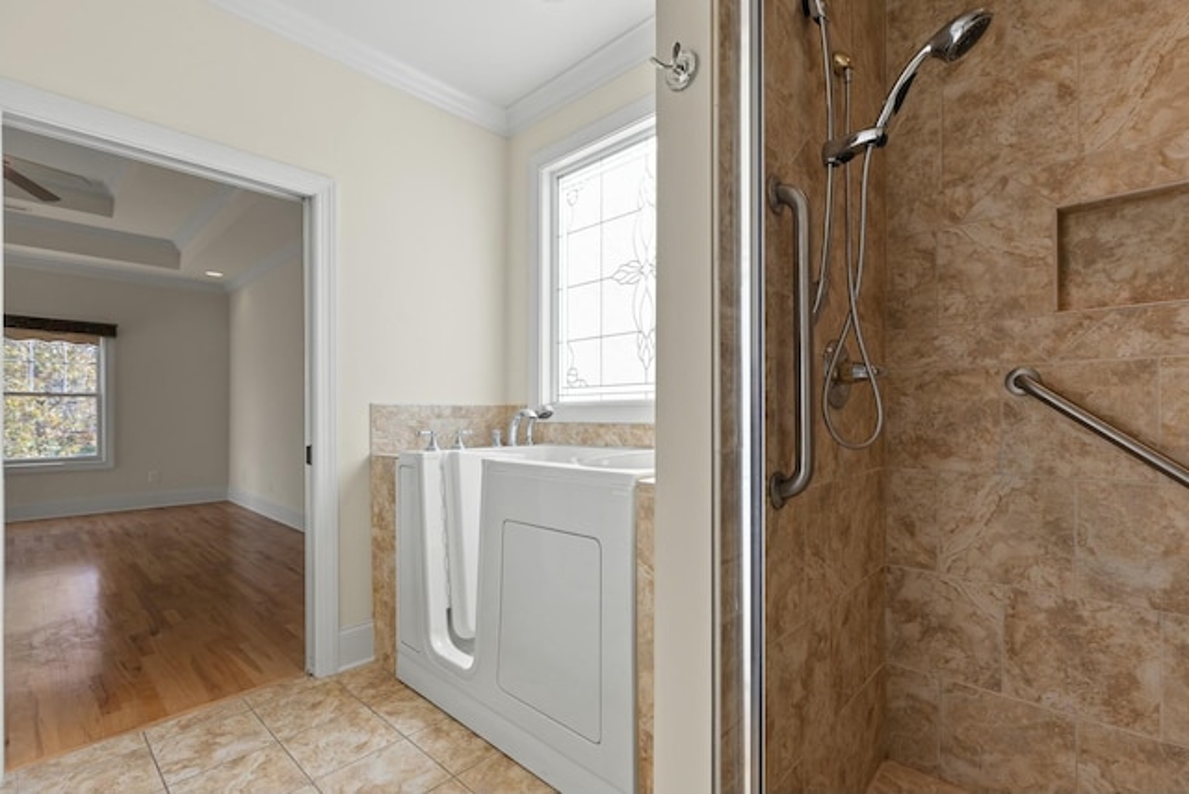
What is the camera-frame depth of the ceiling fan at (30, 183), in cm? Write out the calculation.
Opposite edges: (4, 160), (59, 201)
Real span parallel to the image plane ≈ 37.8 cm
Span in the image = sqrt((59 - 4)^2 + (201 - 160)^2) = 69 px
Focal length ≈ 560 px
Distance from the camera = focal length * real span / span in the image = 560 * 37.8 / 69 = 306.8 cm
